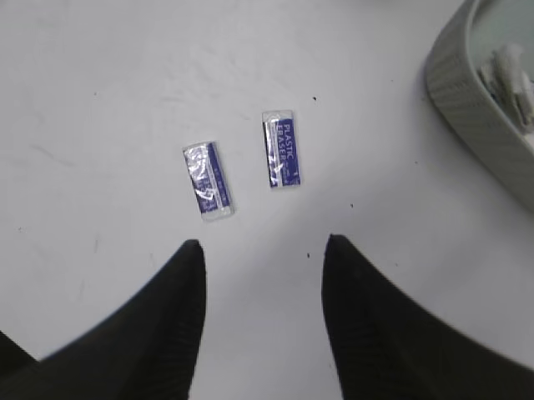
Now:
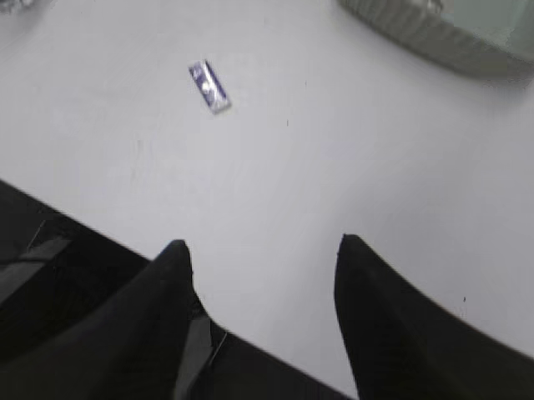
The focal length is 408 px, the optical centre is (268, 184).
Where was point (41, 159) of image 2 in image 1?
out of view
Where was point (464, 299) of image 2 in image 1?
out of view
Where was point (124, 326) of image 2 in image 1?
on the gripper
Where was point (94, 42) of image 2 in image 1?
[51, 86]
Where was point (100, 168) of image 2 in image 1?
[35, 265]
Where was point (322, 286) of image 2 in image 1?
out of view
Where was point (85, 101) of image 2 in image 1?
[26, 169]
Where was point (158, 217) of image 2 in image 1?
hidden
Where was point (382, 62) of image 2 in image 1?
[462, 202]
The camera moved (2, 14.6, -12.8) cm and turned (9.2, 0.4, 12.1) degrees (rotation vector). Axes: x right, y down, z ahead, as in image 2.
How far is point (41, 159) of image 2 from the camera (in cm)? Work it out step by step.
Match in image 1: out of view, so can't triangulate
Estimated depth ≈ 39.3 cm
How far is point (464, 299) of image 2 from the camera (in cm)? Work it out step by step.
Match in image 1: out of view, so can't triangulate
Estimated depth ≈ 39.2 cm
